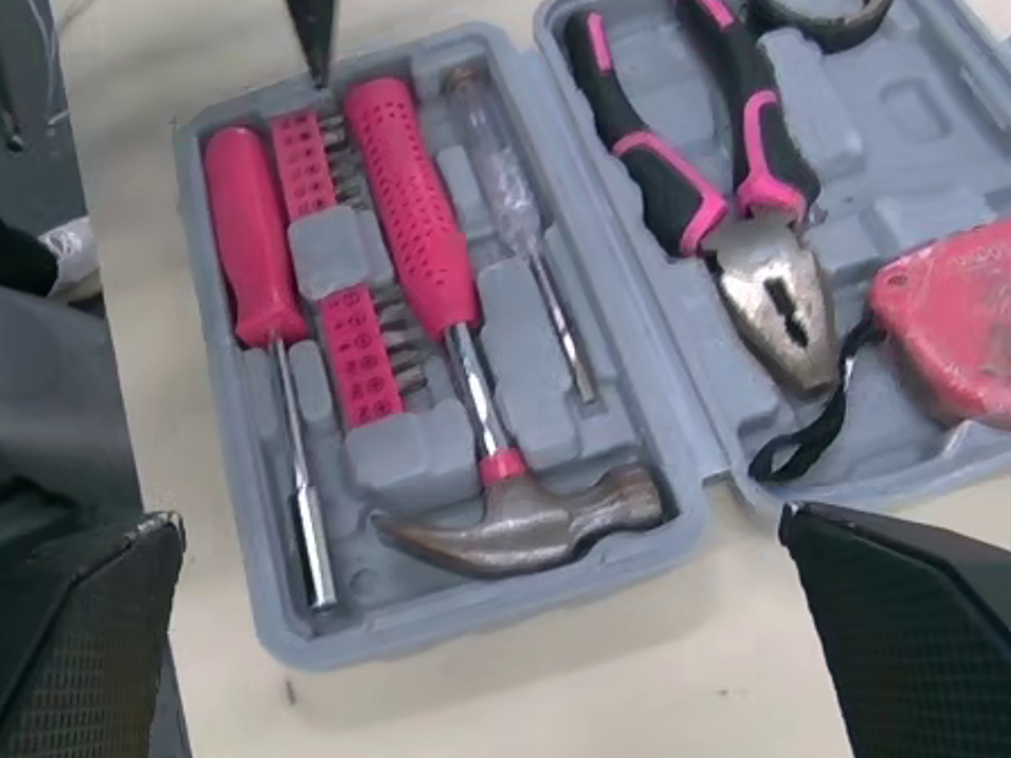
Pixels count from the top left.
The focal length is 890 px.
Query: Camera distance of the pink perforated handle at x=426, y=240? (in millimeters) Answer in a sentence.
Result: The camera is separated from the pink perforated handle at x=426, y=240 by 270 mm.
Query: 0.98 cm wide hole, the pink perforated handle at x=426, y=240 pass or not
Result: no
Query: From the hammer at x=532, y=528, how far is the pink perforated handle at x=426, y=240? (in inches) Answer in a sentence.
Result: The Euclidean distance from the hammer at x=532, y=528 to the pink perforated handle at x=426, y=240 measures 3.8 in.
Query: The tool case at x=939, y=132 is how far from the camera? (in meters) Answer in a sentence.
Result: Looking through the camera, the tool case at x=939, y=132 is about 0.259 m away.
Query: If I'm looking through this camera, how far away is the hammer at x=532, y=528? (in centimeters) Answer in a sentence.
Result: Looking through the camera, the hammer at x=532, y=528 is about 22.9 cm away.
